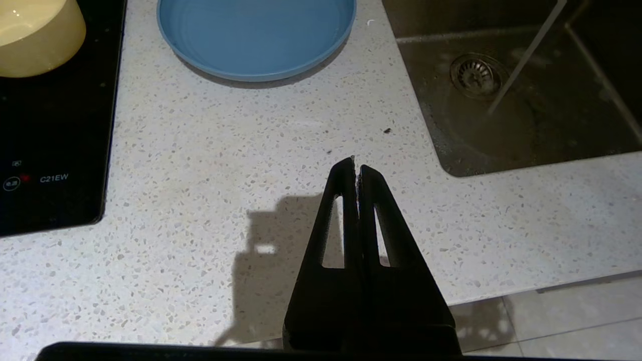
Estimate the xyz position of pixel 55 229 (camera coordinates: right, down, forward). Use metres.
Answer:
(-0.211, 0.035, 0.251)

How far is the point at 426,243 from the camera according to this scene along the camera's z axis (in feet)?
0.847

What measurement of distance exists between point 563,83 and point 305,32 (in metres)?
0.535

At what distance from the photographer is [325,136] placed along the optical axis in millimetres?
301

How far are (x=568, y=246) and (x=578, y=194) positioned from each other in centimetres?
5.3

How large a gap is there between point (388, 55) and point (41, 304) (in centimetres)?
36.8

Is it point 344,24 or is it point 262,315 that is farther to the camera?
point 344,24

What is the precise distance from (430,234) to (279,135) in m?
0.157

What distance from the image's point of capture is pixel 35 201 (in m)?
0.254

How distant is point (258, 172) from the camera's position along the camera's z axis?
0.282 meters

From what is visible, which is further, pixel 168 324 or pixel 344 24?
pixel 344 24

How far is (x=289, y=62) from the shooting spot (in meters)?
0.323

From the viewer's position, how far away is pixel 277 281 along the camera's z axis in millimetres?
242

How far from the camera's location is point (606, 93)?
1.925ft

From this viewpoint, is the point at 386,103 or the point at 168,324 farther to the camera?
the point at 386,103

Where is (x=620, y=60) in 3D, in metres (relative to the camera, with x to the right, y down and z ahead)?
(0.530, -0.223, 0.571)

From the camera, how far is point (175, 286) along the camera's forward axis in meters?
0.238

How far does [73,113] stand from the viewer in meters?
0.289

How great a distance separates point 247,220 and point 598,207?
300mm

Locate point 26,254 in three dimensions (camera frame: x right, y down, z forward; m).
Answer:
(-0.227, 0.053, 0.245)

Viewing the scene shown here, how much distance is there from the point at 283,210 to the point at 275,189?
0.069 feet
